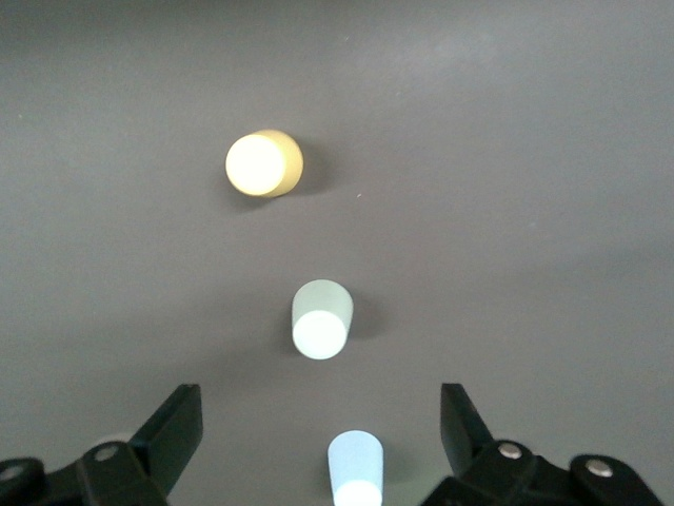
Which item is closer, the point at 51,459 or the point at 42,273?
the point at 42,273

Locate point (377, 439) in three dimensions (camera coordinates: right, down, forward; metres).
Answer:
(0.052, 0.255, 0.562)

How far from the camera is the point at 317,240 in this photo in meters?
0.50

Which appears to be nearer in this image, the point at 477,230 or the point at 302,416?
the point at 477,230

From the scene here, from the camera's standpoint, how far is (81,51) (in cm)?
44.1

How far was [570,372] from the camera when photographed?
1.787 feet

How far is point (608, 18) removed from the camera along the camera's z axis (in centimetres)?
44.5

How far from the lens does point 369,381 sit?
0.54 metres

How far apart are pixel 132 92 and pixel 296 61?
18.7 cm

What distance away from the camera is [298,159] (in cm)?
45.8

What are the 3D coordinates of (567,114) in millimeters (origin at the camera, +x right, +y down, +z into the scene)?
(263, -162, 468)

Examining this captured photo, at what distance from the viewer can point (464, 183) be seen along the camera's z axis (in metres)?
0.48

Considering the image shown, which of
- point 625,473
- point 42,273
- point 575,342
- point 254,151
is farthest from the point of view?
point 575,342

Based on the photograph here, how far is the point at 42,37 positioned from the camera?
43.8 cm

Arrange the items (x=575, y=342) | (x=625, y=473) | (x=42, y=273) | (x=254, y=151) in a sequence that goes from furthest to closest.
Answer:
(x=575, y=342)
(x=42, y=273)
(x=254, y=151)
(x=625, y=473)

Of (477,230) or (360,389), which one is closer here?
(477,230)

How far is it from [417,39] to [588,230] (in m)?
0.31

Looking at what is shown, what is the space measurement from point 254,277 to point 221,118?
0.624ft

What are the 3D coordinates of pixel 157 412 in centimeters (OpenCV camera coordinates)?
(-5.8, 5.0, 12.9)

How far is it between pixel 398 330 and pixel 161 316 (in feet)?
0.99

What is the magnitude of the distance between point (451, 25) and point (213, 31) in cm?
26.0

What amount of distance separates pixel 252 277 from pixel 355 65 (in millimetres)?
274

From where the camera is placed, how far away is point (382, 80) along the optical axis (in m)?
0.46
